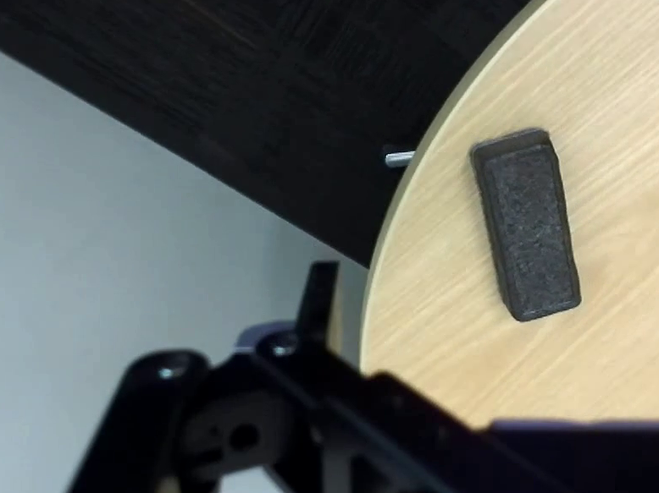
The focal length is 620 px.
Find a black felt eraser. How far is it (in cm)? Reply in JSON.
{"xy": [514, 159], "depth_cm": 38.1}
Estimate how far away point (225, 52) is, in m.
1.053
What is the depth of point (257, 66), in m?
1.064
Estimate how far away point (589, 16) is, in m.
0.376
